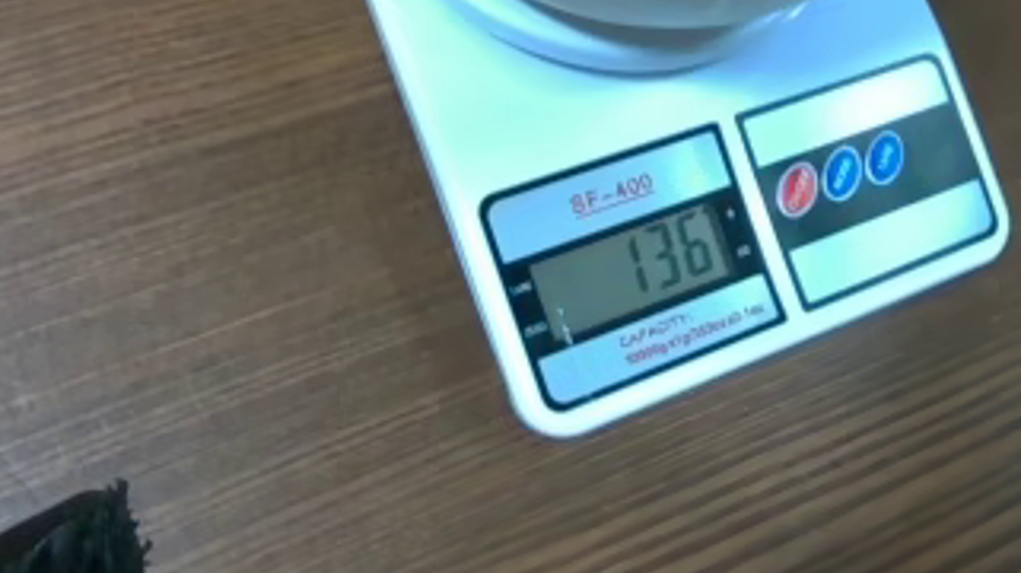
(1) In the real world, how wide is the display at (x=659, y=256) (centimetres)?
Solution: Around 2.0 centimetres.
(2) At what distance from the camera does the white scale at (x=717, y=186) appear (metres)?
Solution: Around 0.268 metres.
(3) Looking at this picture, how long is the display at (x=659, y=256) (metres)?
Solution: Around 0.048 metres.
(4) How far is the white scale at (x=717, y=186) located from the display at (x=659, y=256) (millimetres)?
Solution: Around 24 millimetres.
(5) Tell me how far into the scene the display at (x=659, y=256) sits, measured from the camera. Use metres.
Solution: Around 0.260 metres.
